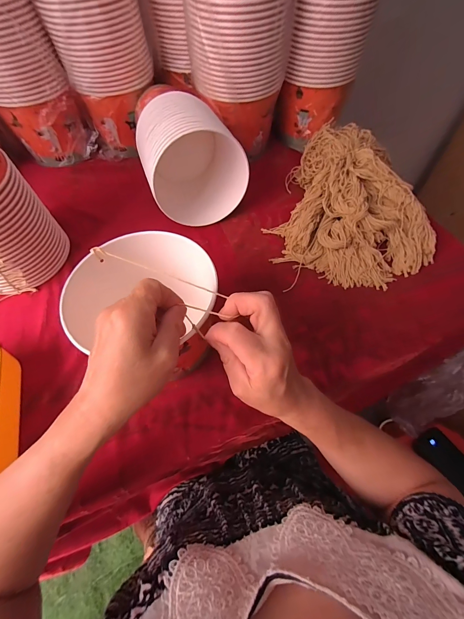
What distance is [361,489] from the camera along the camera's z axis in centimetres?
31.0

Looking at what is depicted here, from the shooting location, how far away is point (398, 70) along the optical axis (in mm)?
1427

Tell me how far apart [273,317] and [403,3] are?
2.026m

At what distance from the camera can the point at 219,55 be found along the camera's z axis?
1.458ft

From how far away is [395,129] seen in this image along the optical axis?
1.526 meters

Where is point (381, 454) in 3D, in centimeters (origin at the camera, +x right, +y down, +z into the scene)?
(16.1, 15.6, 29.4)

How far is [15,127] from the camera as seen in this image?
0.559 metres

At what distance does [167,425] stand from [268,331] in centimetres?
20.1

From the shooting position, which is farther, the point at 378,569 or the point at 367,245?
the point at 367,245

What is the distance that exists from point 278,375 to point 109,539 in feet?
3.589

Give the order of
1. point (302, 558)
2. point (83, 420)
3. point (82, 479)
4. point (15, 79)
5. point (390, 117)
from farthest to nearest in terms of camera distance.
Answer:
point (390, 117)
point (15, 79)
point (82, 479)
point (302, 558)
point (83, 420)

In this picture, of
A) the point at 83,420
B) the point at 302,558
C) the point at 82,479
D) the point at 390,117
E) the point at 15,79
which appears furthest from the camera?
the point at 390,117

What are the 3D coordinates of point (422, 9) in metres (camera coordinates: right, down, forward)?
(0.902, -1.418, 1.292)

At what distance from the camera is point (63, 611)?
0.842m

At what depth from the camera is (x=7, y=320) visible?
0.432 metres

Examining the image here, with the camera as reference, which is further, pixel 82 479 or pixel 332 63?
pixel 332 63

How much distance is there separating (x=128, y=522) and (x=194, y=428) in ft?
1.048

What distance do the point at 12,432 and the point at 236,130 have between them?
60.7 centimetres

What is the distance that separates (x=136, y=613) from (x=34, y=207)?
0.519m

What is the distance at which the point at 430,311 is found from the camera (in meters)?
0.430

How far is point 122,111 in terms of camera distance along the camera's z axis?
0.561 m

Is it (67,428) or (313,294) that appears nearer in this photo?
(67,428)

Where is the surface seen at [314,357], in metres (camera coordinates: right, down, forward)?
(0.118, 0.069, 0.391)
